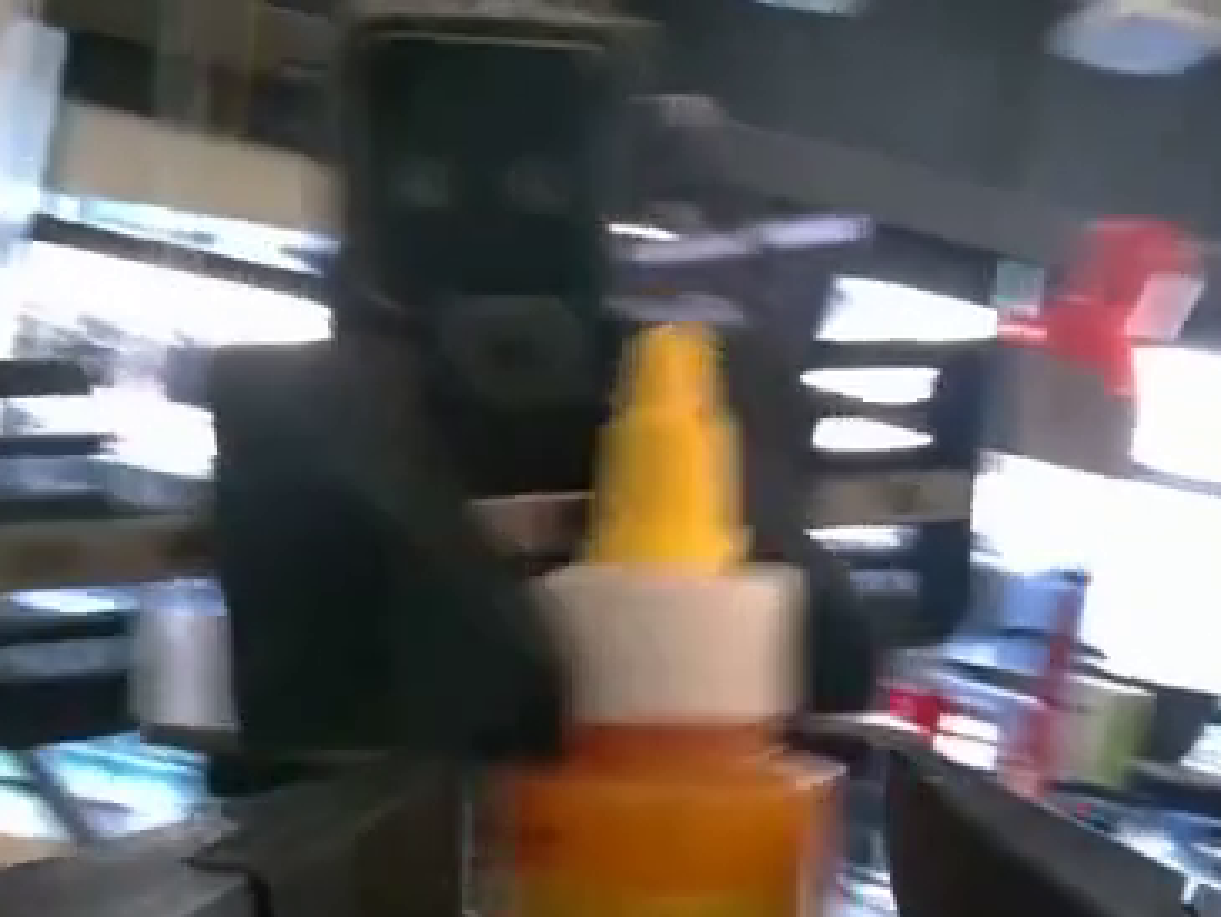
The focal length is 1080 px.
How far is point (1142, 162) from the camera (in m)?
3.638
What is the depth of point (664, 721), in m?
0.101
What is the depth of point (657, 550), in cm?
10.8
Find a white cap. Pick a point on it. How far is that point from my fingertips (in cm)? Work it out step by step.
Where the fingertips would meet: at (694, 784), depth ≈ 10.9 cm
White cap: at (677, 637), depth ≈ 10.2 cm
Forward = object depth − fingertip depth = 10.2 − 10.9 = -0.7 cm
Right of the fingertips ≈ -0.2 cm
Down from the fingertips ≈ -1.5 cm
Total distance = √(forward² + right² + down²) = √((-0.7)² + (-0.2)² + (-1.5)²) = 1.7 cm
